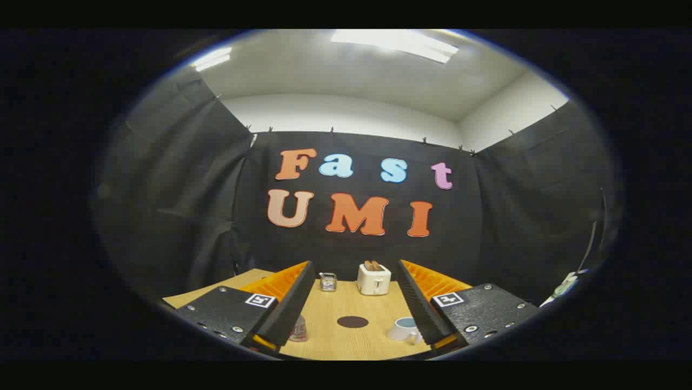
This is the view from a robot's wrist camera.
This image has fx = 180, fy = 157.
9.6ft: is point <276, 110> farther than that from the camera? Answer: no
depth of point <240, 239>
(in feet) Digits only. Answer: 3.4
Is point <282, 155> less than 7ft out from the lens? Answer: yes
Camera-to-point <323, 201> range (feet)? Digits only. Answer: 3.7
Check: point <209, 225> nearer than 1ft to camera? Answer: no
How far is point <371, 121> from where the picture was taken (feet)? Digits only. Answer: 5.0
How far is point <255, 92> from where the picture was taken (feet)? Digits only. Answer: 4.8
